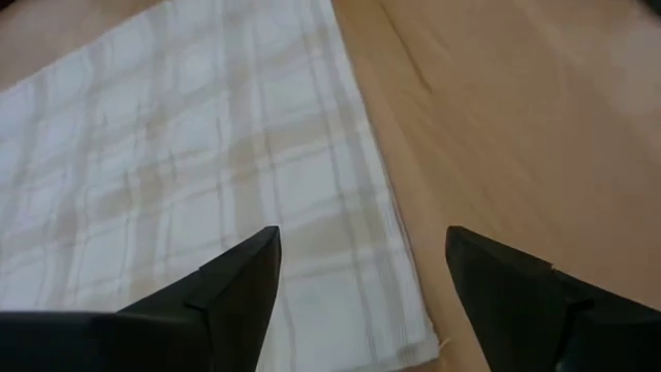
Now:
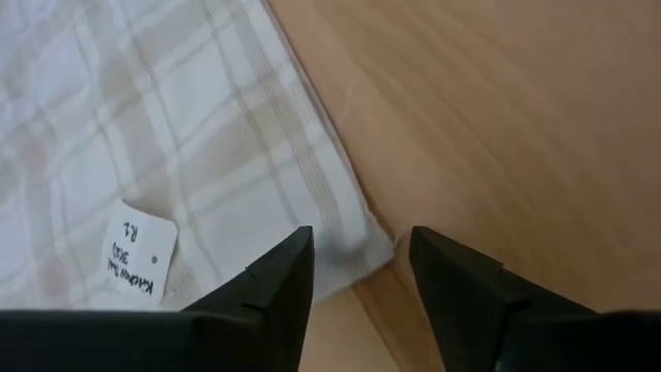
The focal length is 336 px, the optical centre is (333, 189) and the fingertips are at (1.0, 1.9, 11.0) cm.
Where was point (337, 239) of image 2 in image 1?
[400, 333]
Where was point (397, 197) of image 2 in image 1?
[450, 312]
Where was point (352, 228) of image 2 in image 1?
[412, 327]
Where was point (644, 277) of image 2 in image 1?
out of view
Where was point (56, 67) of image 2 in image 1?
[191, 128]
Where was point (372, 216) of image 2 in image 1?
[429, 321]
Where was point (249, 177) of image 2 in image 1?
[335, 262]
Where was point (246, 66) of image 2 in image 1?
[351, 179]
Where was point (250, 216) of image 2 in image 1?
[329, 293]
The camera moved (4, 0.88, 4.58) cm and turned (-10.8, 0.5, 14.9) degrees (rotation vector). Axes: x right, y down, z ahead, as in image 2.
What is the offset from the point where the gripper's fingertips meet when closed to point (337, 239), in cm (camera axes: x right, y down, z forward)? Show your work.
Same point in image 1: (400, 333)
Lens distortion: small
With the camera's turn undone = (400, 333) rotated by (10.8, -0.5, -14.9) degrees = (418, 243)
Parallax in x = 418 - 337 = 81 px
Pixels from centre = 418 - 333 = 85 px
Depth = (focal length * move right - pixels from centre * move ahead) / parallax = (336 * 4 - 85 * 4.58) / 81 = (1344 - 389.3) / 81 = 954.7 / 81 = 11.8 cm
Right of the camera = (x - centre x) * depth / focal length = (337 - 333) * 11.8 / 336 = 0.1 cm
Down from the camera = (y - centre y) * depth / focal length = (239 - 189) * 11.8 / 336 = 1.8 cm
From the fingertips = (right, down, depth) - fingertips = (0.1, 1.8, 11.8) - (1.0, 1.9, 11.0) = (-0.9, -0.1, 0.8) cm
Between the fingers? maybe
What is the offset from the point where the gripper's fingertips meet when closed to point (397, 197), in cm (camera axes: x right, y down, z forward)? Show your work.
Same point in image 1: (450, 312)
Lens distortion: small
With the camera's turn undone = (450, 312) rotated by (10.8, -0.5, -14.9) degrees = (461, 213)
Parallax in x = 461 - 397 = 64 px
Pixels from centre = 461 - 333 = 128 px
Depth = (focal length * move right - pixels from centre * move ahead) / parallax = (336 * 4 - 128 * 4.58) / 64 = (1344 - 586.24) / 64 = 757.76 / 64 = 11.8 cm
Right of the camera = (x - centre x) * depth / focal length = (397 - 333) * 11.8 / 336 = 2.2 cm
Down from the camera = (y - centre y) * depth / focal length = (197 - 189) * 11.8 / 336 = 0.3 cm
From the fingertips = (right, down, depth) - fingertips = (2.2, 0.3, 11.8) - (1.0, 1.9, 11.0) = (1.2, -1.6, 0.8) cm
Between the fingers? maybe
